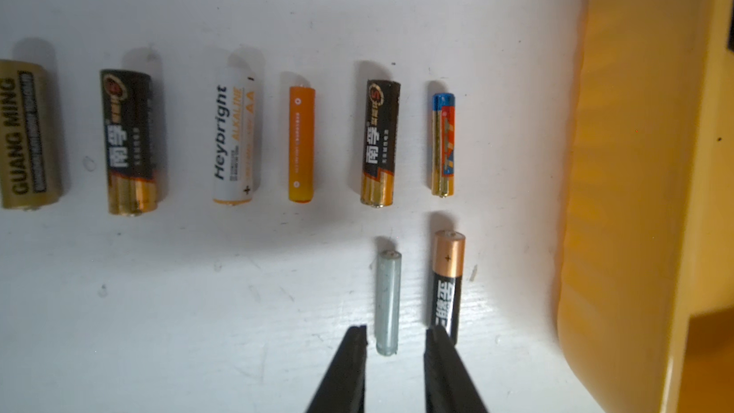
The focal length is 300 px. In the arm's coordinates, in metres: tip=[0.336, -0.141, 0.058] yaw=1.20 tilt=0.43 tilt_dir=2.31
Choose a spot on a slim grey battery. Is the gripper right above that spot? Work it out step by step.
Slim grey battery: pixel (389, 268)
Going straight down, the gripper lands at: (381, 282)
Gap right in the image ≈ 0.004 m
Gap up in the image ≈ 0.007 m
Image right, in the arm's axes = (cos(yaw), sin(yaw)) = (cos(1.20), sin(1.20)) = (0.362, 0.932)
Image up, in the arm's axes = (-sin(yaw), cos(yaw)) = (-0.932, 0.362)
Move = gap right * image right + gap up * image up = 0.004 * (0.362, 0.932) + 0.007 * (-0.932, 0.362) = (-0.005, 0.006) m
Target = tip + move = (0.336, -0.141) + (-0.005, 0.006) = (0.331, -0.135) m
Length of the move = sqrt((-0.005)^2 + 0.006^2) = 0.008 m
Lined up (within 0.02 m)? 0.008 < 0.02, so yes
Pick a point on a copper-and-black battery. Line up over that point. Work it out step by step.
Copper-and-black battery: pixel (448, 249)
Going straight down, the gripper lands at: (381, 282)
Gap right in the image ≈ 0.029 m
Gap up in the image ≈ 0.013 m
Image right, in the arm's axes = (cos(yaw), sin(yaw)) = (cos(1.20), sin(1.20)) = (0.362, 0.932)
Image up, in the arm's axes = (-sin(yaw), cos(yaw)) = (-0.932, 0.362)
Move = gap right * image right + gap up * image up = 0.029 * (0.362, 0.932) + 0.013 * (-0.932, 0.362) = (-0.002, 0.032) m
Target = tip + move = (0.336, -0.141) + (-0.002, 0.032) = (0.334, -0.109) m
Length of the move = sqrt((-0.002)^2 + 0.032^2) = 0.032 m
Lined up before the move (within 0.02 m)? 0.032 >= 0.02, so no
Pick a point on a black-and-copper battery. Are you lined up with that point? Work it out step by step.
Black-and-copper battery: pixel (127, 96)
Going straight down, the gripper lands at: (381, 282)
Gap right in the image ≈ -0.089 m
Gap up in the image ≈ 0.074 m
Image right, in the arm's axes = (cos(yaw), sin(yaw)) = (cos(1.20), sin(1.20)) = (0.362, 0.932)
Image up, in the arm's axes = (-sin(yaw), cos(yaw)) = (-0.932, 0.362)
Move = gap right * image right + gap up * image up = -0.089 * (0.362, 0.932) + 0.074 * (-0.932, 0.362) = (-0.101, -0.056) m
Target = tip + move = (0.336, -0.141) + (-0.101, -0.056) = (0.235, -0.197) m
Length of the move = sqrt((-0.101)^2 + (-0.056)^2) = 0.115 m
Lined up (within 0.02 m)? 0.115 >= 0.02, so no
